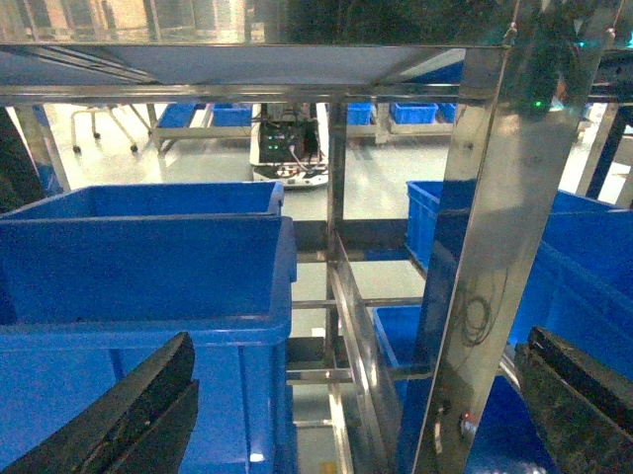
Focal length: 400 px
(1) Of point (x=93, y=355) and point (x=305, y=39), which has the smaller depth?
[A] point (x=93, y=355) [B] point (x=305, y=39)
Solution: B
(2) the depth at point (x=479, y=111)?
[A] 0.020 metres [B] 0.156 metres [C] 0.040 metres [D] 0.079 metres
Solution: B
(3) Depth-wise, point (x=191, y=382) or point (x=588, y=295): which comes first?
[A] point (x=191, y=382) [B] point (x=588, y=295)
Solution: A
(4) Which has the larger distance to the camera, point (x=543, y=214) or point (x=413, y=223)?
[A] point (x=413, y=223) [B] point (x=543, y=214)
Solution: A
